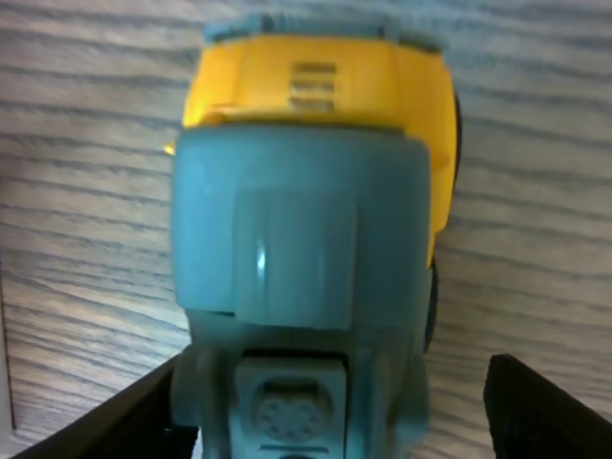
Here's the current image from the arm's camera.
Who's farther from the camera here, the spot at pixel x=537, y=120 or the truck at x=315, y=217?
The spot at pixel x=537, y=120 lies farther out.
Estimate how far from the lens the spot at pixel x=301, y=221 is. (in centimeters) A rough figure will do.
Estimated at 6 cm.
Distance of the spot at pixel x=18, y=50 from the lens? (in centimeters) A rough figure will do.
I'd estimate 12 cm.
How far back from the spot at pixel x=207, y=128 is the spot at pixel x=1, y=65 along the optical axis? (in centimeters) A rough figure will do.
6 cm.
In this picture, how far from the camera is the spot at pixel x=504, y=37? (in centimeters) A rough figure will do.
Approximately 11 cm.
